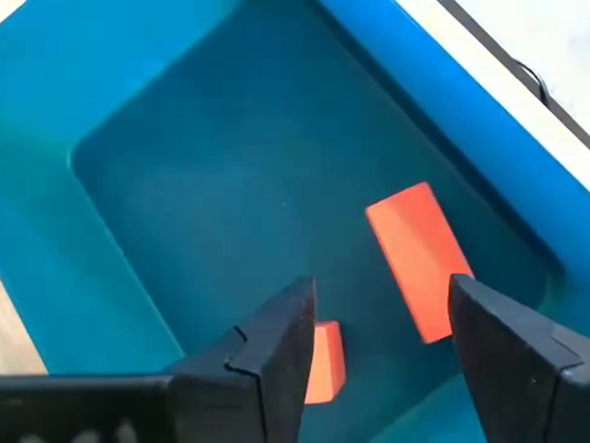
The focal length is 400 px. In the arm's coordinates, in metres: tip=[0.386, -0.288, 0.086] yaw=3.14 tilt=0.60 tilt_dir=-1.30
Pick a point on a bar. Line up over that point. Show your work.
Bar: at (418, 259)
Going straight down, the gripper lands at: (400, 300)
Error right in the picture ≈ 0.010 m
Error up in the picture ≈ 0.016 m
Picture right, in the arm's axes = (cos(yaw), sin(yaw)) = (cos(3.14), sin(3.14)) = (-1.000, 0.002)
Picture up, in the arm's axes = (-sin(yaw), cos(yaw)) = (-0.002, -1.000)
Move = error right · picture right + error up · picture up = 0.010 · (-1.000, 0.002) + 0.016 · (-0.002, -1.000) = (-0.010, -0.016) m
New position = tip + move = (0.386, -0.288) + (-0.010, -0.016) = (0.376, -0.304) m
Length of the move = √((-0.010)² + (-0.016)²) = 0.019 m
Lined up before moving (within 0.02 m)? 0.019 < 0.02, so yes
